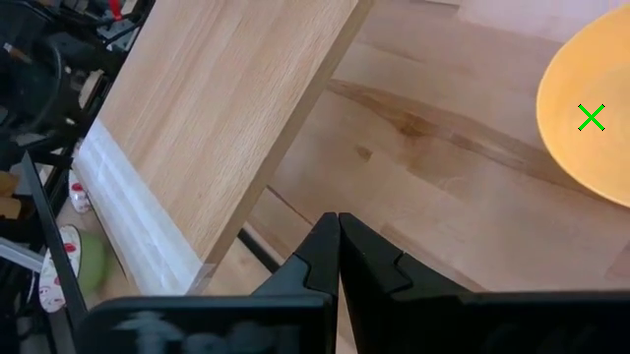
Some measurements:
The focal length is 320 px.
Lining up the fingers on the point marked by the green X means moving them 6 in right and 1 in up.
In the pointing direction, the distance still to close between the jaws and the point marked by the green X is 4 in.
